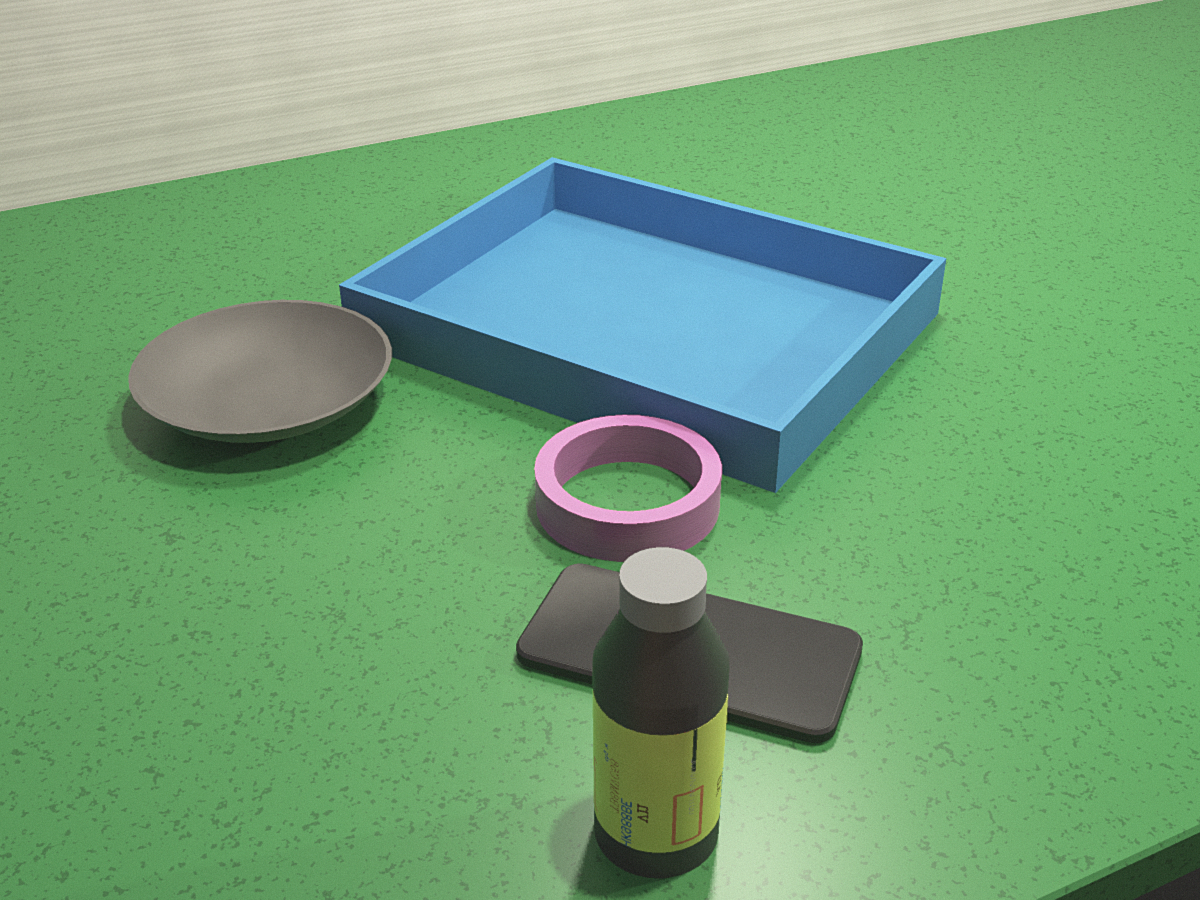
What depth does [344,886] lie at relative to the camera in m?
0.534

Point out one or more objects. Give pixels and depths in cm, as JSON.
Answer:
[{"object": "bowl", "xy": [260, 370], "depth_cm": 83.5}]

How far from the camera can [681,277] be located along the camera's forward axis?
932 mm

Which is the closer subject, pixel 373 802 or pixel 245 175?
pixel 373 802

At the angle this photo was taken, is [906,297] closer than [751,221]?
Yes

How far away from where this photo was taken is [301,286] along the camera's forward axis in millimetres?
930

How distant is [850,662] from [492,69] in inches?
27.05

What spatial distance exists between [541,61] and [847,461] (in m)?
0.543

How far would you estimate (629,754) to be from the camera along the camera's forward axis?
1.646 feet

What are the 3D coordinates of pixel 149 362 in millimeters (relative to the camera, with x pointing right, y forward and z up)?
(-258, 807, 50)

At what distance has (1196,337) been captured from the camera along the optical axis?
870 mm

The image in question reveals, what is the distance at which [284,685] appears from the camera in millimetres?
623

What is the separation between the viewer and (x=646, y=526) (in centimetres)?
68.1

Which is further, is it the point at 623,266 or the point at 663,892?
the point at 623,266

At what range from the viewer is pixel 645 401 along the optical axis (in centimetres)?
75.8

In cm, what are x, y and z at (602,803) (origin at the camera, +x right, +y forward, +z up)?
(0.1, 53.0, -13.3)

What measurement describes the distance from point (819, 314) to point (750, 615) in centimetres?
30.0

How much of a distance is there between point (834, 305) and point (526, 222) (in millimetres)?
233
